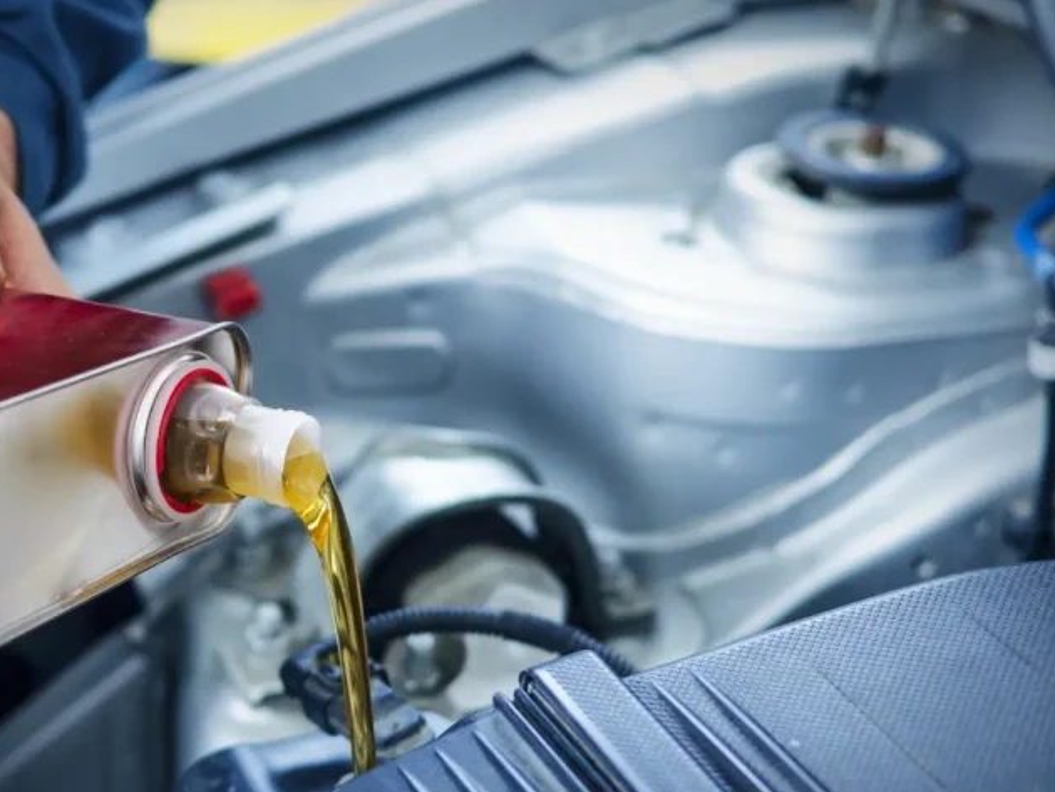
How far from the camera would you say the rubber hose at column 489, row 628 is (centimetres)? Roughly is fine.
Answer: Somewhere near 64 centimeters.
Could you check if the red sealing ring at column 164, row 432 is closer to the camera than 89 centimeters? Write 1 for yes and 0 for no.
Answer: 1
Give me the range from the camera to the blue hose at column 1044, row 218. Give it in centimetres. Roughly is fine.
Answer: I'd say 80 centimeters.
